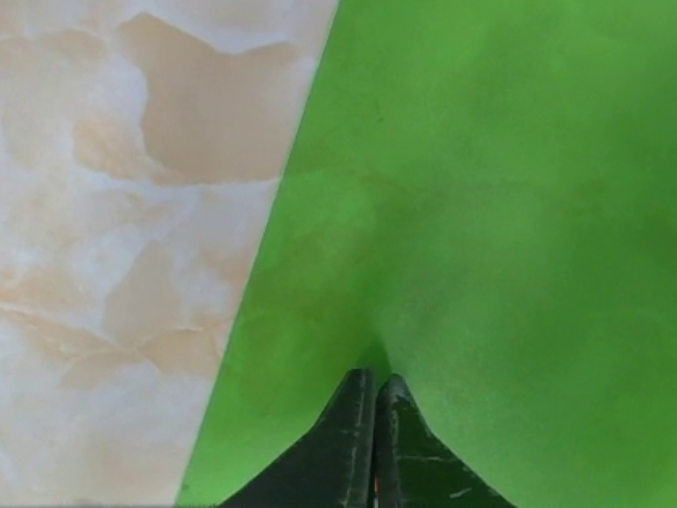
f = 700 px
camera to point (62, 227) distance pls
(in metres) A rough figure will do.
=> 0.13 metres or so.
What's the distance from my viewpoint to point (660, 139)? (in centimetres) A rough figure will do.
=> Roughly 15 centimetres.
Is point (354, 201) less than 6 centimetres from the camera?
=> No.
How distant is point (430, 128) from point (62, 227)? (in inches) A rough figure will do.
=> ~3 inches
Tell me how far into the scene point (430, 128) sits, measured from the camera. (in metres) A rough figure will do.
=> It's 0.14 metres away.
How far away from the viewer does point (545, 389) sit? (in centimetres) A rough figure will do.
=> Its depth is about 16 centimetres.
